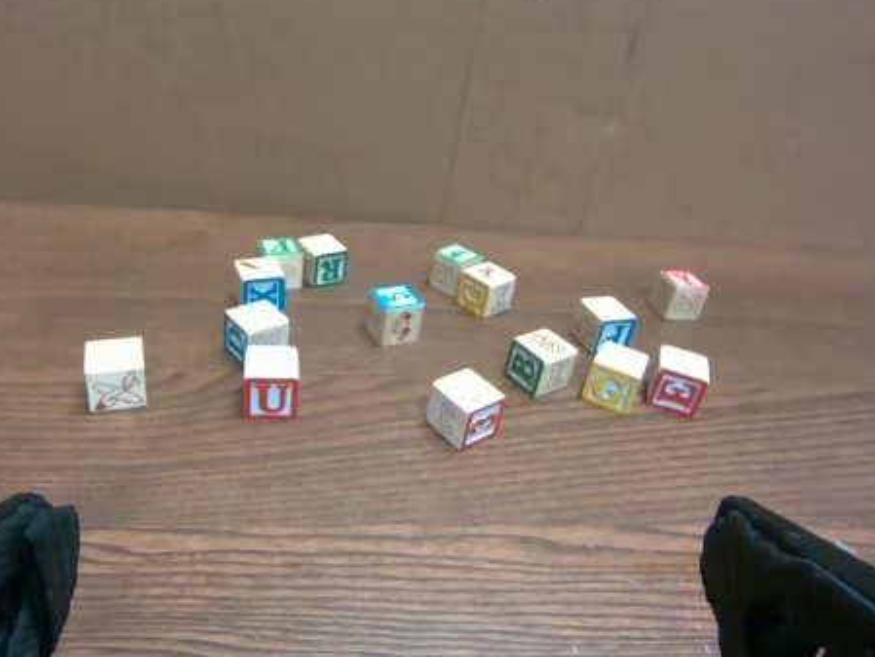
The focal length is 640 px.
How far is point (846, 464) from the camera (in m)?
0.381
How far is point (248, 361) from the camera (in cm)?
35.7
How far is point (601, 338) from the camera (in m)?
0.451
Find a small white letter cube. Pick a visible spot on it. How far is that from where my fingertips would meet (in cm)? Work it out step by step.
Where the fingertips would meet: pixel (360, 532), depth ≈ 9.5 cm
Small white letter cube: pixel (466, 400), depth ≈ 35.0 cm
Ahead = object depth - fingertip depth = 35.0 - 9.5 = 25.5 cm
Right of the fingertips ≈ 5.6 cm
Down from the fingertips ≈ 1.7 cm
Distance = sqrt(ahead^2 + right^2 + down^2) = sqrt(25.5^2 + 5.6^2 + 1.7^2) = 26.2 cm
